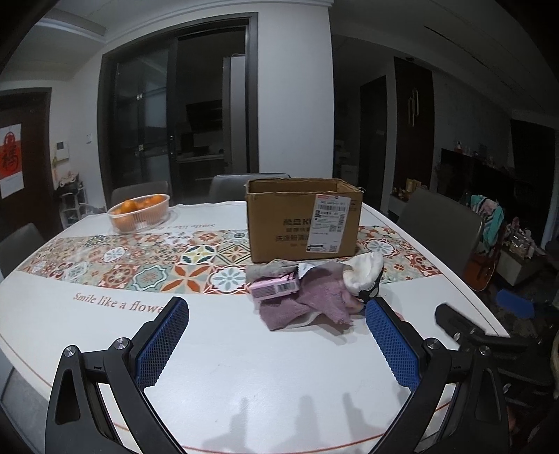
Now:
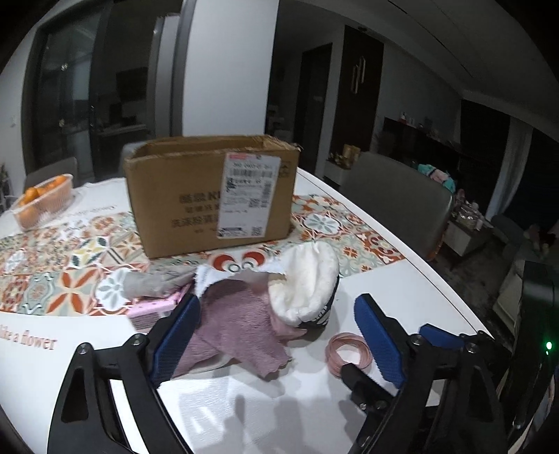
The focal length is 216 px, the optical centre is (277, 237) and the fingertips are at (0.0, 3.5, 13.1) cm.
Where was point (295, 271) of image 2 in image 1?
[359, 267]
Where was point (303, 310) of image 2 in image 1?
[362, 283]
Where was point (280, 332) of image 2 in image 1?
[347, 304]
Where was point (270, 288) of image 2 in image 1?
[344, 274]
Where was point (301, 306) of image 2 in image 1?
[361, 282]
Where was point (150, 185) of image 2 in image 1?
[265, 212]
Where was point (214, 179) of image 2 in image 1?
[307, 210]
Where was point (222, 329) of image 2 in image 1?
[314, 295]
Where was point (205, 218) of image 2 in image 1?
[299, 237]
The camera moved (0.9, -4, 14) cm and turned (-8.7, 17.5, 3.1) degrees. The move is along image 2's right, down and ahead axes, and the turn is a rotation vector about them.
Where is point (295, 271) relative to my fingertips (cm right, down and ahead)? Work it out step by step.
Match in image 1: (359, 267)
Lens distortion: small
With the camera's turn undone = (359, 267) rotated by (8.7, -17.5, -3.1) degrees = (289, 230)
Shift in y = 230 - 271 = -41 px
Pixels from centre = 230 - 237 = -7 px
Depth = (focal length × move down - pixels from centre × move ahead) / shift = (216 × (-4) - (-7) × 14) / (-41) = (-864 - (-98)) / (-41) = -766 / (-41) = 18.7 cm
Right of the camera = (x - centre x) × depth / focal length = (295 - 277) × 18.7 / 216 = 1.6 cm
Down from the camera = (y - centre y) × depth / focal length = (271 - 237) × 18.7 / 216 = 2.9 cm
Offset = (right, down, depth) - fingertips = (1.6, 2.9, 18.7) - (0.0, 3.5, 13.1) = (1.6, -0.6, 5.6) cm
Between the fingers? no
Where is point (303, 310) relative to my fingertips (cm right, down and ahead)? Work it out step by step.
Match in image 1: (362, 283)
Lens distortion: small
With the camera's turn undone = (362, 283) rotated by (8.7, -17.5, -3.1) degrees = (292, 245)
Shift in y = 245 - 310 = -65 px
Pixels from centre = 245 - 237 = 8 px
Depth = (focal length × move down - pixels from centre × move ahead) / shift = (216 × (-4) - 8 × 14) / (-65) = (-864 - 112) / (-65) = -976 / (-65) = 15.0 cm
Right of the camera ≈ 1.9 cm
Down from the camera ≈ 5.4 cm
Offset = (right, down, depth) - fingertips = (1.9, 5.4, 15.0) - (0.0, 3.5, 13.1) = (1.9, 1.9, 1.9) cm
Between the fingers? no
